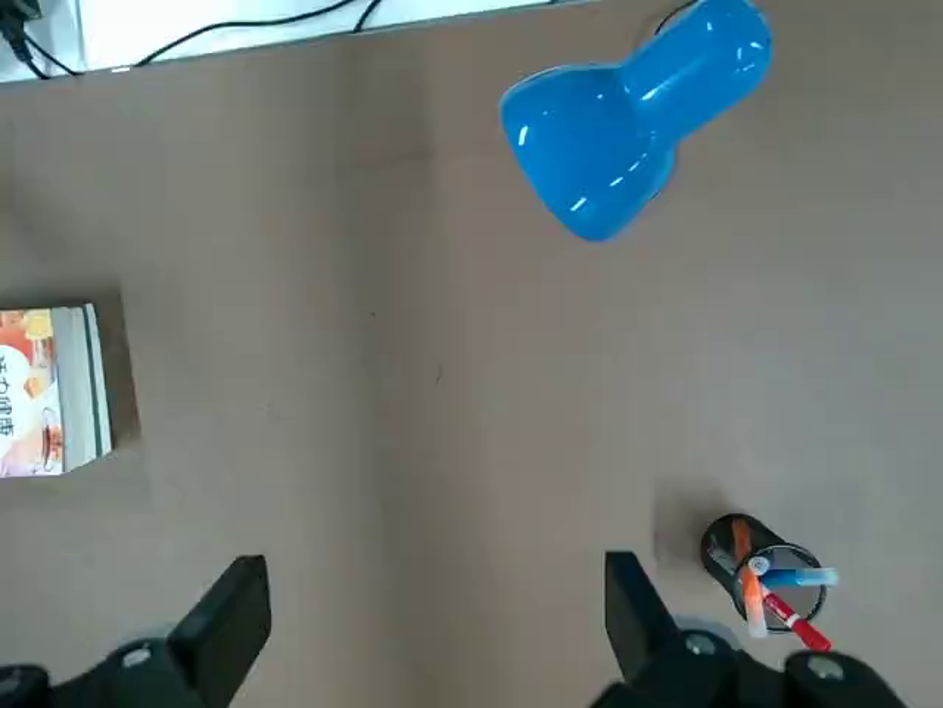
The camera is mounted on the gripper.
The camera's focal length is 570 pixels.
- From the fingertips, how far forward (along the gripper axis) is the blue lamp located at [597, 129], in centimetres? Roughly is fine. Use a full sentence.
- For the fingertips to be even with the blue lamp located at [597, 129], the arm must advance 17 cm.
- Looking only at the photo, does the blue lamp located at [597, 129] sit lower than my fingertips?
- No.
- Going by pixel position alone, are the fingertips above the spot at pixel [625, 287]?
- No.
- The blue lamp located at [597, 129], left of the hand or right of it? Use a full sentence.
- To bring the tool in line with the blue lamp located at [597, 129], nudge it right.
